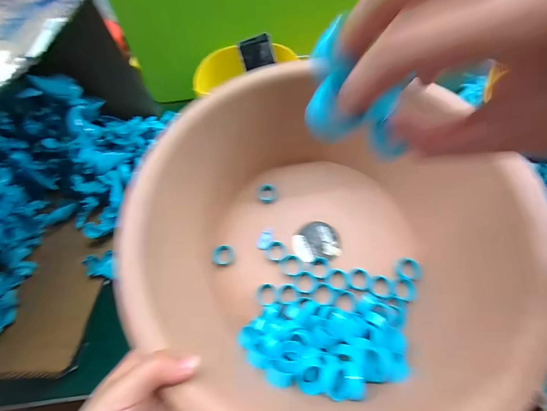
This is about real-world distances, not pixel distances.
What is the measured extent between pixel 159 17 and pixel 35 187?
38.6cm

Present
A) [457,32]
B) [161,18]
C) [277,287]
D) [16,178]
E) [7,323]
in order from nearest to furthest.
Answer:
[457,32], [277,287], [7,323], [16,178], [161,18]

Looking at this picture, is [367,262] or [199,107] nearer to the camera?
[199,107]

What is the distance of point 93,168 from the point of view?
405 millimetres

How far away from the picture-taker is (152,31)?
48.1cm

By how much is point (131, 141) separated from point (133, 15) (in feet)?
0.771

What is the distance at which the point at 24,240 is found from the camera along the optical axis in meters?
0.377

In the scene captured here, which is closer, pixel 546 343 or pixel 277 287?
pixel 546 343

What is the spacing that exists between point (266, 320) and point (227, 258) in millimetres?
97

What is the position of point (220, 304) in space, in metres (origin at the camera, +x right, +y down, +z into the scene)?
(-0.062, 0.116, 0.290)

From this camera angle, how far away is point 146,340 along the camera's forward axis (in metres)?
0.186

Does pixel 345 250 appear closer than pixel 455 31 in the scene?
No

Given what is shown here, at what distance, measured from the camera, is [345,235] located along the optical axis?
378 millimetres

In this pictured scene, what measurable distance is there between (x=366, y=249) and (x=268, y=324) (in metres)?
0.185

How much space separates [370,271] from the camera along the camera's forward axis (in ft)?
1.180

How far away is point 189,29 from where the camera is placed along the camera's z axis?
0.523 m

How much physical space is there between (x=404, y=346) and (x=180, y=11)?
658 millimetres

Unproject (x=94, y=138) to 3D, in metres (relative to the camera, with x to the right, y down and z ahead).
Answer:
(-0.319, -0.119, 0.440)

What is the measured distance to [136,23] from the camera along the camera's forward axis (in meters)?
0.461

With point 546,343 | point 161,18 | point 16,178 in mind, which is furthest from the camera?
point 161,18

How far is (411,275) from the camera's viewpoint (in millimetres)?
296

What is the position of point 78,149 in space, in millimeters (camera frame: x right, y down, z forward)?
(-327, -94, 415)

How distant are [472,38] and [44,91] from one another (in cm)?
55.9
